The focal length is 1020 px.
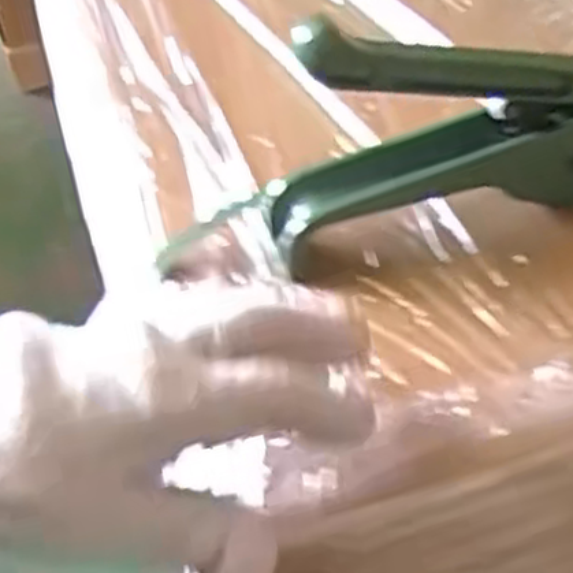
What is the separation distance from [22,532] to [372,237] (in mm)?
256

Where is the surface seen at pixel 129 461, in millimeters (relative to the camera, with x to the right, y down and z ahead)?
(-50, 55, 331)

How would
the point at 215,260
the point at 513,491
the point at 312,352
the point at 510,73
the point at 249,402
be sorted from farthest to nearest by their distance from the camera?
the point at 215,260, the point at 510,73, the point at 513,491, the point at 312,352, the point at 249,402

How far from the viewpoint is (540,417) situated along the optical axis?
429 millimetres

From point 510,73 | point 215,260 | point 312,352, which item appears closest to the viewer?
point 312,352

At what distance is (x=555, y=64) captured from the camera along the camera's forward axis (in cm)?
47.7

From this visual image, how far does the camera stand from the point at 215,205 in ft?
1.730

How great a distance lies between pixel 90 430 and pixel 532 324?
8.90 inches

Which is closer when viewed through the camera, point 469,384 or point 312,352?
point 312,352

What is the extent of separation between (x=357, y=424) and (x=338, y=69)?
160 millimetres

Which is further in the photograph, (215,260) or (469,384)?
(215,260)

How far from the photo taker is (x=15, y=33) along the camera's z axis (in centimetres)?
209.0

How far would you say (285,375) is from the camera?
0.355m

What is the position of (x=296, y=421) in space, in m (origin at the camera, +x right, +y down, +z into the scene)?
(0.004, 0.047, 0.361)

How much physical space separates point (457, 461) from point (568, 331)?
8.6cm

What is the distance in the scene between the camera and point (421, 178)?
0.487m

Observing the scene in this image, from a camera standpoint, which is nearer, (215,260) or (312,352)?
(312,352)

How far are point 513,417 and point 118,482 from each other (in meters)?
0.177

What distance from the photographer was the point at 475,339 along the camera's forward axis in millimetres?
461

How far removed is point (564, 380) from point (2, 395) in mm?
236

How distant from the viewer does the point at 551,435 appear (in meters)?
0.424

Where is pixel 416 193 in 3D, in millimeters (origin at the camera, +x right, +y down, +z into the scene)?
(63, -45, 486)

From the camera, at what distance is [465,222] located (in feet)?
1.753
